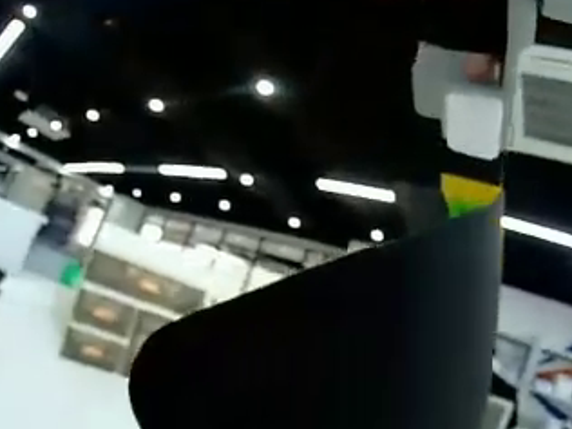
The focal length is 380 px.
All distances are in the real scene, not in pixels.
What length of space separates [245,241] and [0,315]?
5.167 meters

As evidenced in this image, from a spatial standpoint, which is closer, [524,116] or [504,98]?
[504,98]

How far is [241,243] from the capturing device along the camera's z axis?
5758 mm

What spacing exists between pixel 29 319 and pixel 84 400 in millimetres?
387

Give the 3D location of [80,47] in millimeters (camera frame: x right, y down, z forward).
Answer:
(-2127, -1882, 3374)

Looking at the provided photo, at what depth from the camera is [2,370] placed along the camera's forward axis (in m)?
0.385

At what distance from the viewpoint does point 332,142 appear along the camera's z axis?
3625 millimetres

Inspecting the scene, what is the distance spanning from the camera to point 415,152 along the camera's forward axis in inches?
126.97

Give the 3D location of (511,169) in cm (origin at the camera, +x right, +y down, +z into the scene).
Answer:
(187.9, -48.2, 286.3)

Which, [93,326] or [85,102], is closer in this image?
[93,326]

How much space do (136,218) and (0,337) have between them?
225.71 inches

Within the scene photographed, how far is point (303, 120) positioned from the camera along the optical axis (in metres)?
3.505

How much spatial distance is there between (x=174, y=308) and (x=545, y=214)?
11.762 ft

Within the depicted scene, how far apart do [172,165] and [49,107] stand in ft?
7.143

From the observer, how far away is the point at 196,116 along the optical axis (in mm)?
4105

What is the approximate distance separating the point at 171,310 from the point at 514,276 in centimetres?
488.3

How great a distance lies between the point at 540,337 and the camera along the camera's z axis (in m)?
3.896

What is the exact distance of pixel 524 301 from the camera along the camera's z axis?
422.6cm

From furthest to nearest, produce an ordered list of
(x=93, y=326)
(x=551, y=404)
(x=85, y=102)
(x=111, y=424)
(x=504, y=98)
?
(x=85, y=102) > (x=551, y=404) > (x=93, y=326) > (x=111, y=424) > (x=504, y=98)

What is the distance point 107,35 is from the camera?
3116mm

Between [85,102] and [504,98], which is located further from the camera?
[85,102]

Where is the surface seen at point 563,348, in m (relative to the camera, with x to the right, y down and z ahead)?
(3.517, 1.487, 3.693)

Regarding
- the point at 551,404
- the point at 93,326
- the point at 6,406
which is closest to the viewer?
the point at 6,406
